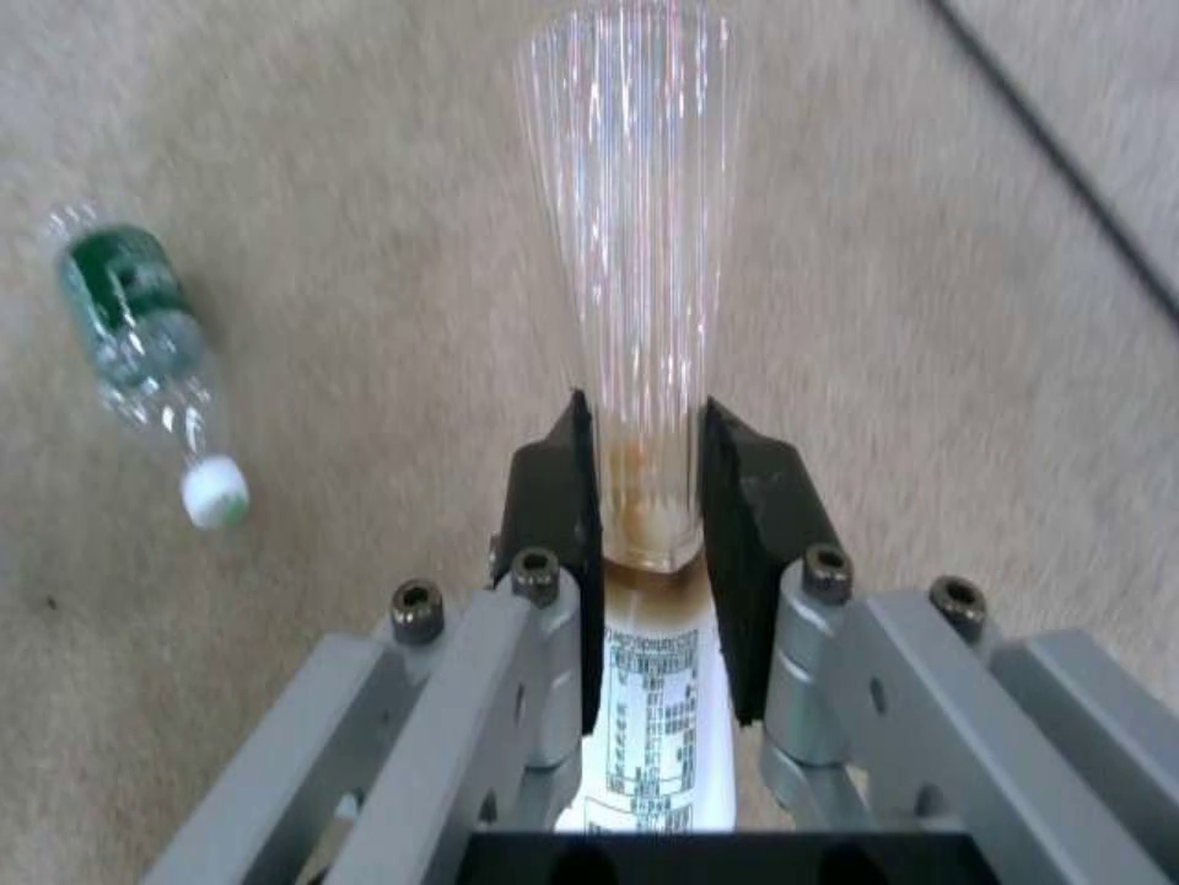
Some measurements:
**Question:** What's the distance from my viewpoint to the small bottle at 149,354 (metres)?
**Answer:** 0.359 metres

**Question:** Could you tell me how long the small bottle at 149,354 is in the real world (metres)?
**Answer:** 0.222 metres

